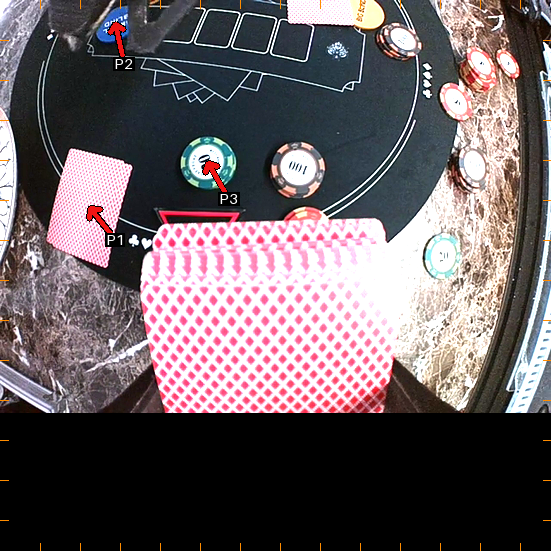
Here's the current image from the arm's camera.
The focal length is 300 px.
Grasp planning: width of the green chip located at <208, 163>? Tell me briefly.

It's about 4.3 cm across.

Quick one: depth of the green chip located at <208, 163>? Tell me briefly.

Looks like 21.6 cm.

